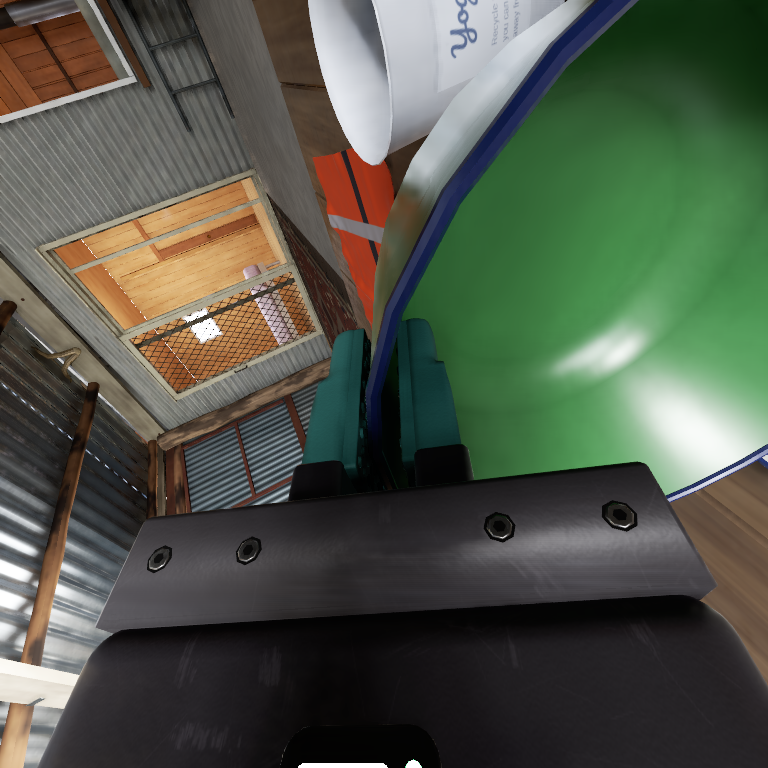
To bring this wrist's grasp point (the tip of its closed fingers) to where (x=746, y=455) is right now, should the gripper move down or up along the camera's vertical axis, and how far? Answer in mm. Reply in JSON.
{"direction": "down", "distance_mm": 36}

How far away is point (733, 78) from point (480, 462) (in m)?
0.16

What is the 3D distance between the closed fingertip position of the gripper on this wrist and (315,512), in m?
0.07

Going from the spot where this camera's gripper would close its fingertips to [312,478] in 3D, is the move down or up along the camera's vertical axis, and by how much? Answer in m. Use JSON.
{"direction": "down", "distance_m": 0.026}

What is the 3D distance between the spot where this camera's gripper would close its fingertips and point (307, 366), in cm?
466.4

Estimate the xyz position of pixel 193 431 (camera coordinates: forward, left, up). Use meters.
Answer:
(4.119, 2.110, -0.526)

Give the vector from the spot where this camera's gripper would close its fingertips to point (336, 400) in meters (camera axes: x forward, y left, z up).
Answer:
(-0.035, 0.015, -0.010)

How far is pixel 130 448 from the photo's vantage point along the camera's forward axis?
153.37 inches

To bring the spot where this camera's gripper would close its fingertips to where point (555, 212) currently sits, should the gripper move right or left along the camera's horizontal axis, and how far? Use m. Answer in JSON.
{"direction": "right", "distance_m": 0.065}

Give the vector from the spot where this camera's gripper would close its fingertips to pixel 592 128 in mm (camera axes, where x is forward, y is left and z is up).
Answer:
(-1, -70, 83)

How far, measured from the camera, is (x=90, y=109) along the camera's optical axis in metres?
2.60

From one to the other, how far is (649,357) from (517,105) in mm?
181

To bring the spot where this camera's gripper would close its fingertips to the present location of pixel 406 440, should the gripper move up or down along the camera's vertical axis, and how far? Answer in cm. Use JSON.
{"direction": "down", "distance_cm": 1.9}

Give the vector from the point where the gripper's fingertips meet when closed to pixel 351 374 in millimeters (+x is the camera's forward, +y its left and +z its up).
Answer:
(-27, 12, -3)

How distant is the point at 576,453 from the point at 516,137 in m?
0.14

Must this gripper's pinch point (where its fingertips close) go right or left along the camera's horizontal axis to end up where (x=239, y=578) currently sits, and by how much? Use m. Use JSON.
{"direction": "left", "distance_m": 0.027}

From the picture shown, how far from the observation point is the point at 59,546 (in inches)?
96.95

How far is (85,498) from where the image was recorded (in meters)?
3.04

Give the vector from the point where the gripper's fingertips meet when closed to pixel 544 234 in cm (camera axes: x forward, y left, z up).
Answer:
(2.2, -6.3, 5.5)

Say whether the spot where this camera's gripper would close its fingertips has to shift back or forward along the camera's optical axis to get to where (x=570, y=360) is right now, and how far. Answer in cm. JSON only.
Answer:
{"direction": "forward", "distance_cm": 6.7}
